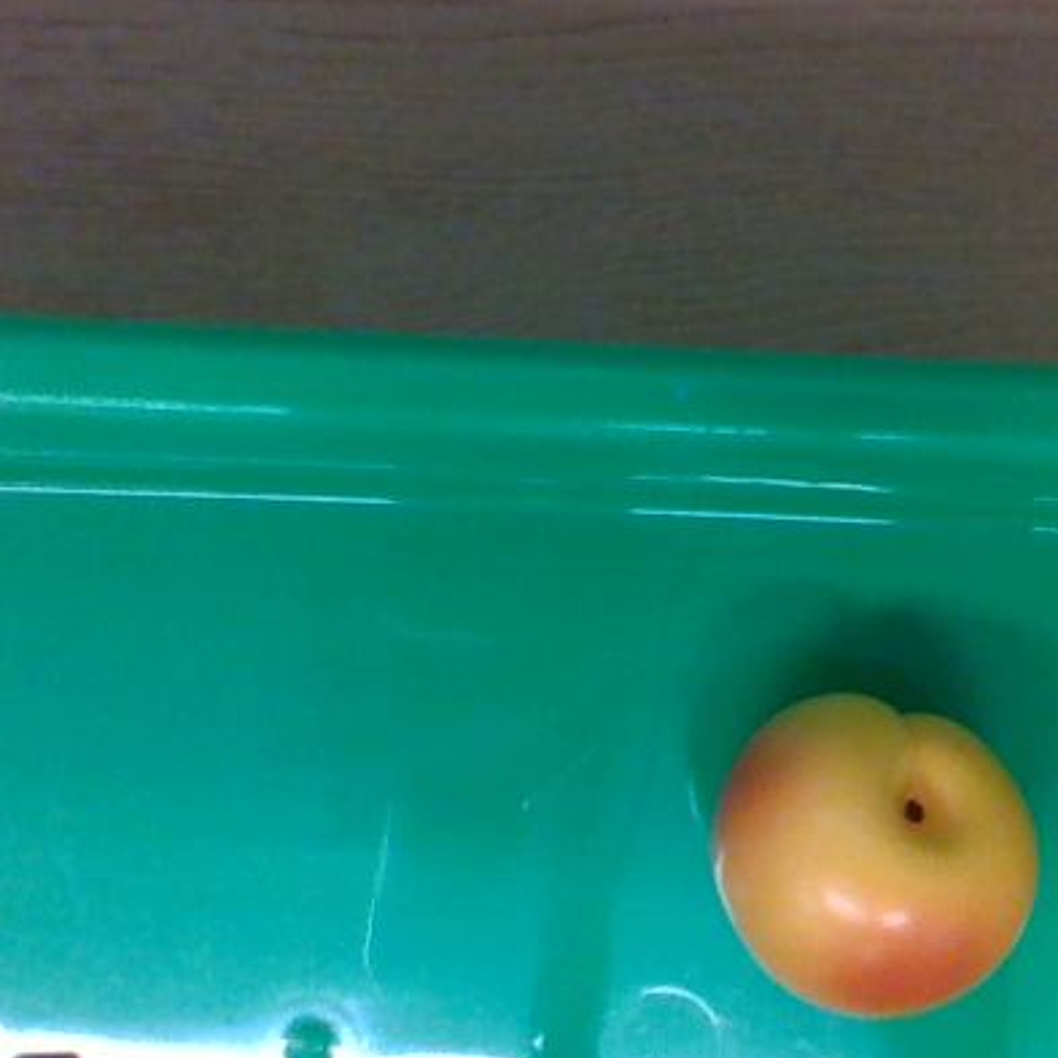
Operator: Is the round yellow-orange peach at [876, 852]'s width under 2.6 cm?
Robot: No
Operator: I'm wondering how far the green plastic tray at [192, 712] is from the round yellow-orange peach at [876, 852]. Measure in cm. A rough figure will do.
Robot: 14 cm
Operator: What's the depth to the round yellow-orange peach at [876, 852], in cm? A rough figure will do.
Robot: 30 cm
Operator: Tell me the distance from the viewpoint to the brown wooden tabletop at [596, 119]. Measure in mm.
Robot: 336 mm
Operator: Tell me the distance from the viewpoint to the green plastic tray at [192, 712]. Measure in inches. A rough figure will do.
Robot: 13 in
